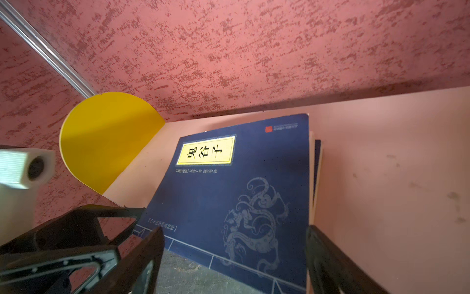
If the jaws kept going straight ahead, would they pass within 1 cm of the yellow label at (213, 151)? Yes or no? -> no
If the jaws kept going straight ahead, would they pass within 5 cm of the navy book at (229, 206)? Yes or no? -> yes
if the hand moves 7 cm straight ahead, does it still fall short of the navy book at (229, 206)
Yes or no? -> no
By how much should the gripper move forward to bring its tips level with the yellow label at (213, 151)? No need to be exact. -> Roughly 11 cm.
